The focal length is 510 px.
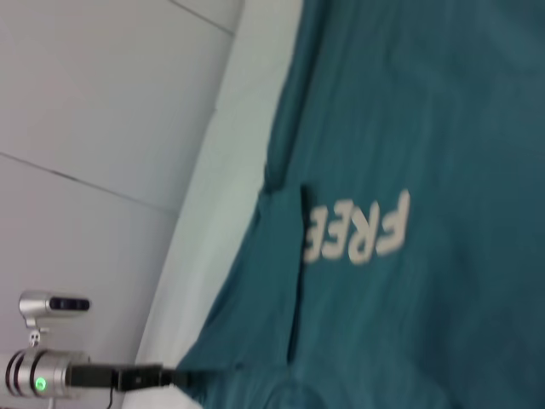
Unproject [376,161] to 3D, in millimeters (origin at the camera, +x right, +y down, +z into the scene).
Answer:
(86, -39, 446)

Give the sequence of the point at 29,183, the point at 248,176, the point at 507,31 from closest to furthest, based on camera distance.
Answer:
the point at 507,31 < the point at 248,176 < the point at 29,183

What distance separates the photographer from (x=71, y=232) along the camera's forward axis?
0.927 meters

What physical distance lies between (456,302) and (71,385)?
42.0 cm

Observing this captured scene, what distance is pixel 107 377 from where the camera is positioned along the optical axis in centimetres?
55.5

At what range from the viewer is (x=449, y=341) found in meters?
0.311

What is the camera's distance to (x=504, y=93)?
34.4cm

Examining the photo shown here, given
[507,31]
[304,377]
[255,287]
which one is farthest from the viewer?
[255,287]

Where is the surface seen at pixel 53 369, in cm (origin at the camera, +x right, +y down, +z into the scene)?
(-23.9, 17.4, 55.8)

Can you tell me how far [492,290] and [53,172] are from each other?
815 mm

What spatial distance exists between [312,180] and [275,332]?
0.523ft

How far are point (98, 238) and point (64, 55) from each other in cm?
32.8

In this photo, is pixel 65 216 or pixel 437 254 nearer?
pixel 437 254

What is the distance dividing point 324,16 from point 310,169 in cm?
21.9

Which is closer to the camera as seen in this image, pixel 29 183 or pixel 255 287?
pixel 255 287

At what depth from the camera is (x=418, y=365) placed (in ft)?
1.067

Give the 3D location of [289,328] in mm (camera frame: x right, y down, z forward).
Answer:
(11, 112, 473)

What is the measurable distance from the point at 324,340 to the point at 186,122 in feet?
2.288

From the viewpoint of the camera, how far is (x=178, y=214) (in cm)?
102.1

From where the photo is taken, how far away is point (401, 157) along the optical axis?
418 millimetres

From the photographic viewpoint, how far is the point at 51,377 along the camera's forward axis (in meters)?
0.555

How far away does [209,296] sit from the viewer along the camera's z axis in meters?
0.692

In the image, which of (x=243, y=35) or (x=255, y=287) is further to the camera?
(x=243, y=35)
